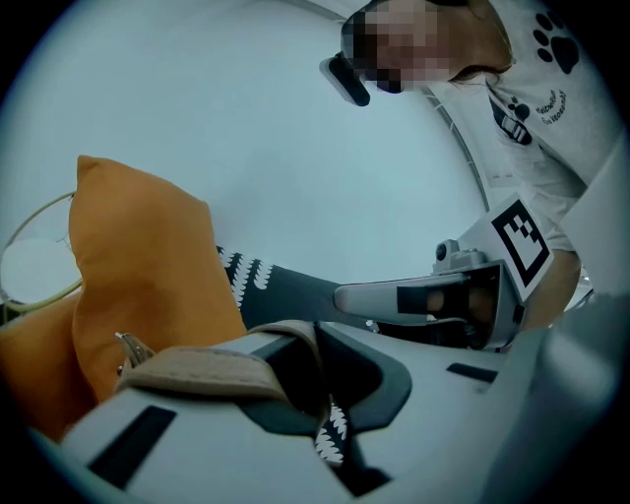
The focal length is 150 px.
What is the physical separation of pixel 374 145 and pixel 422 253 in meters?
0.823

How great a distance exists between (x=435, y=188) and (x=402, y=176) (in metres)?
0.534

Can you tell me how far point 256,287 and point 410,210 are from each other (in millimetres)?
1021

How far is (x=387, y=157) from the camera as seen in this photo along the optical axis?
767 mm

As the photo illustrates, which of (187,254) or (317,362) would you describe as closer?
(317,362)

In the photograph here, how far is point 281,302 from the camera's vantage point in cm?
49.0

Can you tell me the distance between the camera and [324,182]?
0.620 m

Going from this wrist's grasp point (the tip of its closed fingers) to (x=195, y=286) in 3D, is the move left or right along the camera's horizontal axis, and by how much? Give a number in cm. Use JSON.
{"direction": "left", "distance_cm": 22.0}

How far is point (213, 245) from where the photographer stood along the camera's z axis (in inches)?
12.79

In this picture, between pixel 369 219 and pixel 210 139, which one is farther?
pixel 369 219

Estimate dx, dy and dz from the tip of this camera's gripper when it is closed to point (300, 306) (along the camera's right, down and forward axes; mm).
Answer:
(-57, 152, 414)

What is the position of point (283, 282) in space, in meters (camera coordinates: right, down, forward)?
(-0.107, 0.111, 0.515)

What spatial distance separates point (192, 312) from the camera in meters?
0.196

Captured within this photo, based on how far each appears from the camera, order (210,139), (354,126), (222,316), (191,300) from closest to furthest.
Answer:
(191,300) < (222,316) < (210,139) < (354,126)

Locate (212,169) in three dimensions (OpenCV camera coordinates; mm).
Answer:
(-371, -296, 440)

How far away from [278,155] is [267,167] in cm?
7.5

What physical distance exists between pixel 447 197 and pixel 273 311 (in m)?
1.789

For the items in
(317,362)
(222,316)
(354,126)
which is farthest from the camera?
(354,126)

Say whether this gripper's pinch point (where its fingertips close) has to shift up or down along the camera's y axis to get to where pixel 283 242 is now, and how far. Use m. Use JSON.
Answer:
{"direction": "up", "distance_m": 0.085}

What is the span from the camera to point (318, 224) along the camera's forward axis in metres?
0.618

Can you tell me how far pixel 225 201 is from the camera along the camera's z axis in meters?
0.473

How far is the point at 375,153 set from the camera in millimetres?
728

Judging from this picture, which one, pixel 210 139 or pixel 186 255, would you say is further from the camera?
pixel 210 139

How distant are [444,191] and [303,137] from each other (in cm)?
143.0

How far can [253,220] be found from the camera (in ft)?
1.696

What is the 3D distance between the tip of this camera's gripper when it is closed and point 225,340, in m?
0.275

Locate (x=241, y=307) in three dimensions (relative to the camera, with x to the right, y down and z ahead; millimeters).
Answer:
(-225, 177, 420)
